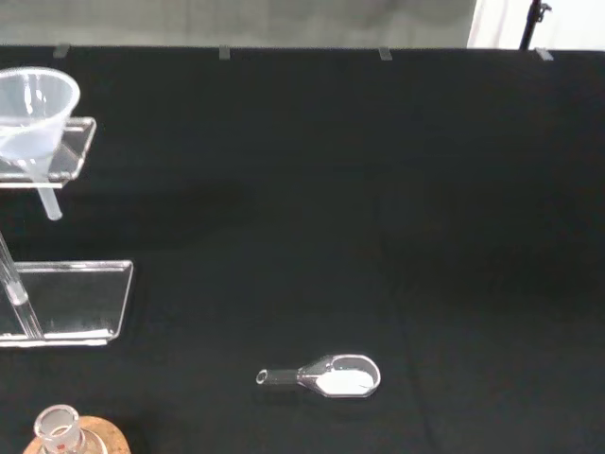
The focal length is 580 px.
Is the point at (132, 250) or the point at (557, 100) the nearer one?
1: the point at (557, 100) 2: the point at (132, 250)
Answer: 2
how much behind the point at (261, 125) is the point at (129, 48)
1: 61 cm 2: 7 cm 3: 29 cm 4: 14 cm
Answer: 4
What's the distance from my viewpoint to the point at (262, 136)?
1: 17 cm 2: 8 cm 3: 36 cm 4: 78 cm
Answer: 4
Say whether the point at (233, 78) is located less than 200 cm from the camera that shot this.
1: No 2: Yes
Answer: 2
please estimate depth for the point at (162, 220)
1: 449 cm 2: 235 cm 3: 65 cm 4: 123 cm
Answer: 3
Checking: how far is the point at (262, 136) from the point at (129, 48)?
1: 32 cm 2: 18 cm 3: 58 cm
Answer: 1
